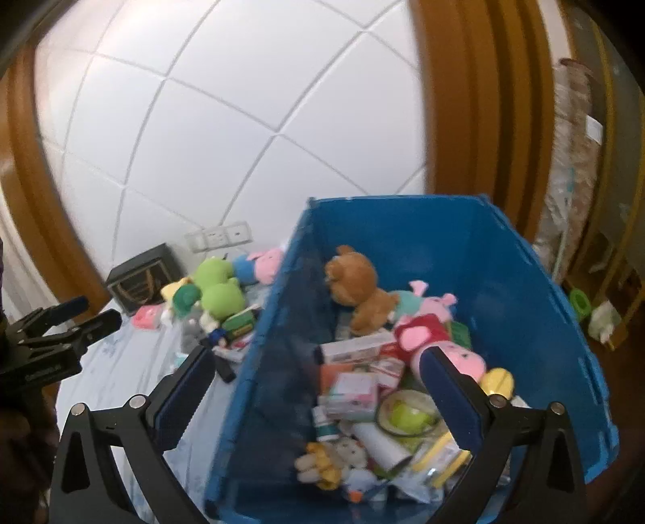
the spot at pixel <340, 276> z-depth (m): 0.459
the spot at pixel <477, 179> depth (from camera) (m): 0.572
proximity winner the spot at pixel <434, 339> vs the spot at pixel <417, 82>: spot at pixel <434, 339>
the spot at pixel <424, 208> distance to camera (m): 0.471
